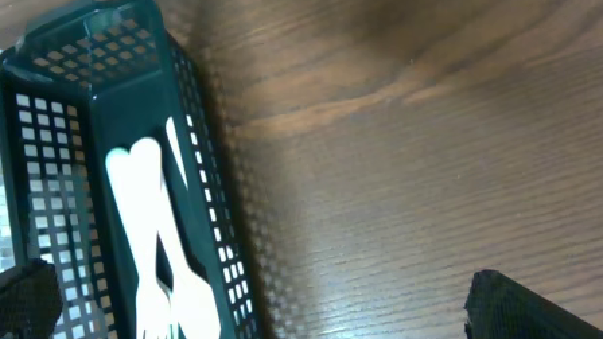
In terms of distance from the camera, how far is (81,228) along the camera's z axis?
301 millimetres

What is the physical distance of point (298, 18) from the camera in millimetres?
315

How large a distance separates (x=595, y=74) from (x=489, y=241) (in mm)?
119

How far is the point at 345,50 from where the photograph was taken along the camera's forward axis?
30.6cm

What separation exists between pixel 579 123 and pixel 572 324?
0.241 metres

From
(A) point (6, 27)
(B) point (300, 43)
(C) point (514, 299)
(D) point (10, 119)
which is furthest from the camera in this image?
(A) point (6, 27)

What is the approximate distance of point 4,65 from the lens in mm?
262

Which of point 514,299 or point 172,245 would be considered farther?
point 172,245

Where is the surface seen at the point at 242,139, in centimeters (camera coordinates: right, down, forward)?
(-4.3, -2.2, 31.7)

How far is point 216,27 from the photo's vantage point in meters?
0.327

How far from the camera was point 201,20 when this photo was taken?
330mm

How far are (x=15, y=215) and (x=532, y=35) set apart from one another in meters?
0.340

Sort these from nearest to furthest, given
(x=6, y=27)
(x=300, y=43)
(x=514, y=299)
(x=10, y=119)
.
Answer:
(x=514, y=299)
(x=10, y=119)
(x=300, y=43)
(x=6, y=27)

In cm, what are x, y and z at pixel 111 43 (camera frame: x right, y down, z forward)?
(-12.9, -8.5, 27.9)

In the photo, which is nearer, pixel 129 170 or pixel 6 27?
pixel 129 170

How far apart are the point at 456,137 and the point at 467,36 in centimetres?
6.7

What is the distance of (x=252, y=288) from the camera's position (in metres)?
0.308

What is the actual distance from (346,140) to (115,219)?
18.2 centimetres

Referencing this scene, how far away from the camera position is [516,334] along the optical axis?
0.085 metres

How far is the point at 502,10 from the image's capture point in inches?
11.34

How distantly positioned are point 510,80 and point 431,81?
1.86 inches

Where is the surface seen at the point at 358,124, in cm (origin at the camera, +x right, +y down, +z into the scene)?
(3.8, -3.1, 30.1)
